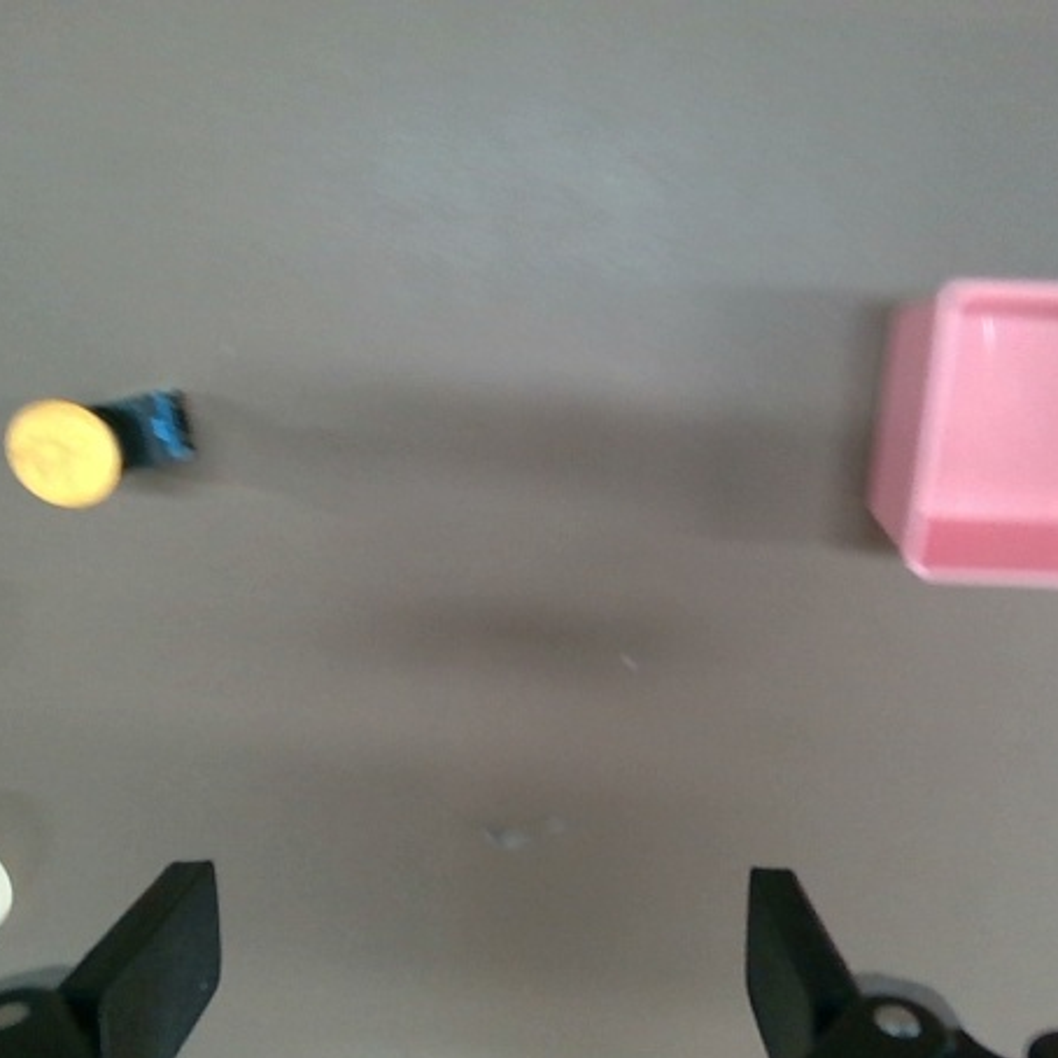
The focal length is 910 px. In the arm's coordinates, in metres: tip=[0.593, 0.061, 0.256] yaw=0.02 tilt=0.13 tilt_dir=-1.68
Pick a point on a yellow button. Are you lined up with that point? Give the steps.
Yellow button: pixel (61, 443)
Where the gripper would land: (531, 554)
Offset right in the picture ~ -0.167 m
Offset up in the picture ~ 0.062 m
Picture right, in the arm's axes = (cos(yaw), sin(yaw)) = (cos(0.02), sin(0.02)) = (1.000, 0.020)
Picture up, in the arm's axes = (-sin(yaw), cos(yaw)) = (-0.020, 1.000)
Move = offset right * picture right + offset up * picture up = -0.167 * (1.000, 0.020) + 0.062 * (-0.020, 1.000) = (-0.168, 0.059) m
Target = tip + move = (0.593, 0.061) + (-0.168, 0.059) = (0.425, 0.120) m
Distance to move = sqrt((-0.168)**2 + 0.059**2) = 0.178 m
Lined up (within 0.02 m)? 0.178 >= 0.02, so no
